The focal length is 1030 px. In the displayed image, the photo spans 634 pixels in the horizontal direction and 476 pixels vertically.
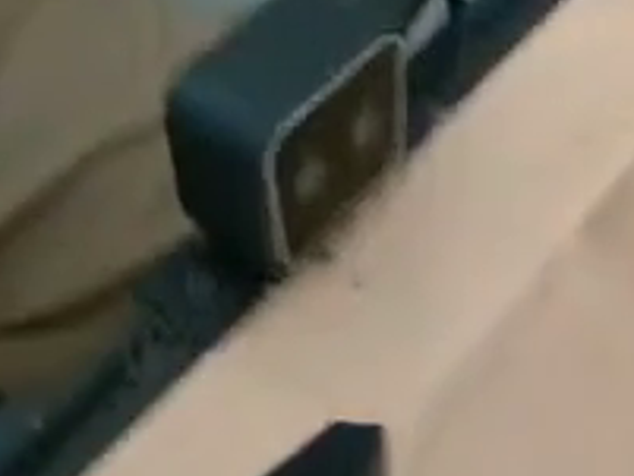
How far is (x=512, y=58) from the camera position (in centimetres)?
27.2

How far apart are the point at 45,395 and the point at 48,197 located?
0.285 m

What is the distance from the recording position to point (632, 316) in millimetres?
229

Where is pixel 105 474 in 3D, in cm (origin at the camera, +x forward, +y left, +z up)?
(20.8, 4.1, -4.7)

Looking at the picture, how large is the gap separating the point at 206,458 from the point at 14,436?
39 millimetres

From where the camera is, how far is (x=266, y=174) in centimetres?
19.6

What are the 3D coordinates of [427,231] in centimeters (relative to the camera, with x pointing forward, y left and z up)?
(24.1, -2.7, 0.1)

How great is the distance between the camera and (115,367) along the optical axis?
22.2 cm

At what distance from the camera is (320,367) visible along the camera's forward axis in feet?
0.726

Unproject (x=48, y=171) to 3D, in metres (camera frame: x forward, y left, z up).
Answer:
(0.494, 0.122, 0.030)

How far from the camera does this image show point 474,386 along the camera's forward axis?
0.219 m

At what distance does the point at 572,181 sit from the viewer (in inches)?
9.83

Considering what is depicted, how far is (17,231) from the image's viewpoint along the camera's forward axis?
1.614 ft

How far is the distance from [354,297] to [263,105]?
0.186 ft

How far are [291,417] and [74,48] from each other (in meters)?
0.346

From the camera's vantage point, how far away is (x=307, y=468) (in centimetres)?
8.9

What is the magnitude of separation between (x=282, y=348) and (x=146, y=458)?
0.036 m
